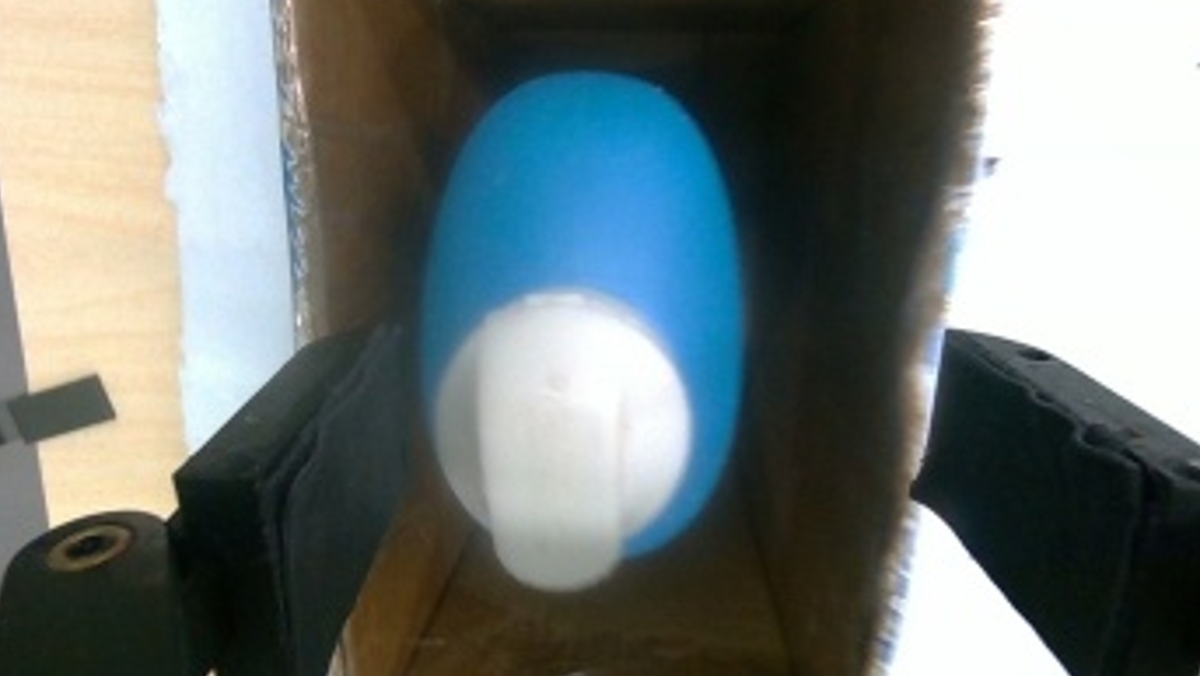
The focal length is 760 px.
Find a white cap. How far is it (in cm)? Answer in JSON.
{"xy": [565, 408], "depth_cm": 8.6}
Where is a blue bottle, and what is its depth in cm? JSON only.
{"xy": [586, 278], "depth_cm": 10.8}
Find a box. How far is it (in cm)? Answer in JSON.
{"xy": [617, 667], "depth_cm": 17.2}
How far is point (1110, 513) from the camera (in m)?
0.069
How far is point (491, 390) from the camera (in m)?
0.088
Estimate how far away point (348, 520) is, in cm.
8.0
